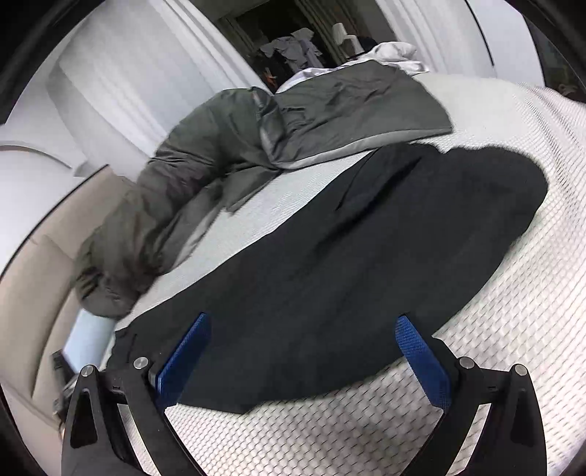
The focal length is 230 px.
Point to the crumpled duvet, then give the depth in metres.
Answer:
(205, 154), 0.703 metres

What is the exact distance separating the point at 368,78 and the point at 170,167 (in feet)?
2.678

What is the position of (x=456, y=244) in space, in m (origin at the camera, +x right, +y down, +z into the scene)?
(0.132, -0.005, 0.157)

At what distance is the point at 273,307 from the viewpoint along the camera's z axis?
0.256 metres

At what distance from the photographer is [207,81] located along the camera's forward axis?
1257 mm

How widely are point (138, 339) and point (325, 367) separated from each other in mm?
512

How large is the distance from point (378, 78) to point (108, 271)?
1.172 meters

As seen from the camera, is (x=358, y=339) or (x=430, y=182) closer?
(x=358, y=339)

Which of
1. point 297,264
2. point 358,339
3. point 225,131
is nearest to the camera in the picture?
point 358,339

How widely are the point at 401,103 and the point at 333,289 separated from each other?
539 millimetres

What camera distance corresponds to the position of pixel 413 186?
23.0cm

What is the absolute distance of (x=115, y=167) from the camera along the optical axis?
1650 mm

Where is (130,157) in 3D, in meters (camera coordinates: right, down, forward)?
(-1.659, -0.902, 1.595)

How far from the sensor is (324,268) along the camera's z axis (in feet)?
0.813

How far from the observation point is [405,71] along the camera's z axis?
1.942ft

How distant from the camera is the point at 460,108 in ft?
1.173

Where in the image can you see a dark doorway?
(289, 40)

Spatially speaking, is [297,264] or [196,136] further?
[196,136]

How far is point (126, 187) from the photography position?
1728mm
